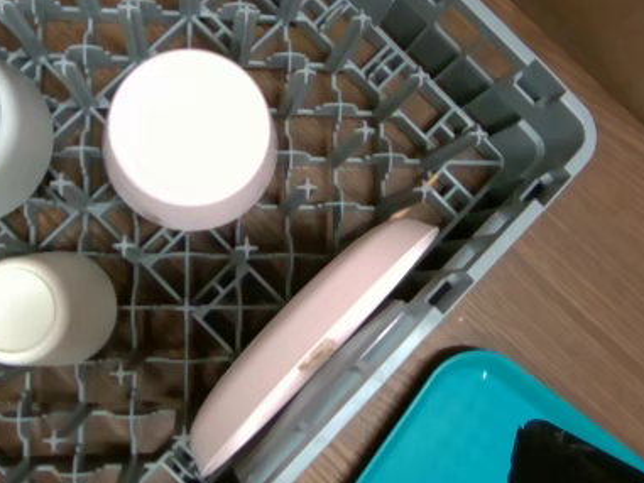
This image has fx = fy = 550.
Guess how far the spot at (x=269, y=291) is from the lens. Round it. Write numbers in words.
sixteen inches
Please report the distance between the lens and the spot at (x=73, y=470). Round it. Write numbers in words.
fourteen inches
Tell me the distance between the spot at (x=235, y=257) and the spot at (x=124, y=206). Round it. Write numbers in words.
four inches
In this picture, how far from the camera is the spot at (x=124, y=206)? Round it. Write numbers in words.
fifteen inches
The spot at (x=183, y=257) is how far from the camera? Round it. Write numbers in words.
fifteen inches
